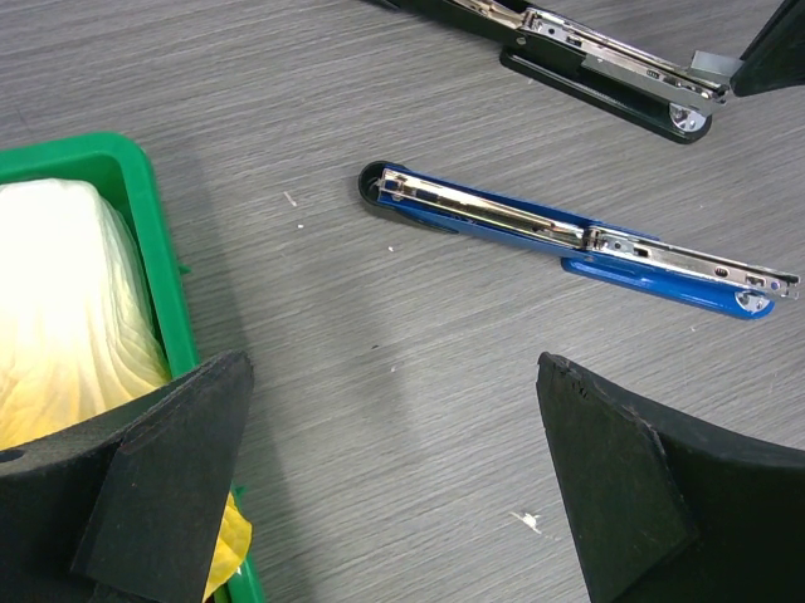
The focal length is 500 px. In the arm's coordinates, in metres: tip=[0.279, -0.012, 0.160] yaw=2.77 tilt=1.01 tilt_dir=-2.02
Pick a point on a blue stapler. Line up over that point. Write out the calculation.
Blue stapler: at (596, 250)
Going straight down, the gripper lands at: (364, 365)
Gap right in the image ≈ 0.136 m
Gap up in the image ≈ 0.068 m
Image right, in the arm's axes = (cos(yaw), sin(yaw)) = (cos(2.77), sin(2.77)) = (-0.932, 0.363)
Image up, in the arm's axes = (-sin(yaw), cos(yaw)) = (-0.363, -0.932)
Move = gap right * image right + gap up * image up = 0.136 * (-0.932, 0.363) + 0.068 * (-0.363, -0.932) = (-0.151, -0.014) m
Target = tip + move = (0.279, -0.012) + (-0.151, -0.014) = (0.128, -0.026) m
Length of the move = sqrt((-0.151)^2 + (-0.014)^2) = 0.152 m
Lined up already (within 0.02 m)? 0.152 >= 0.02, so no
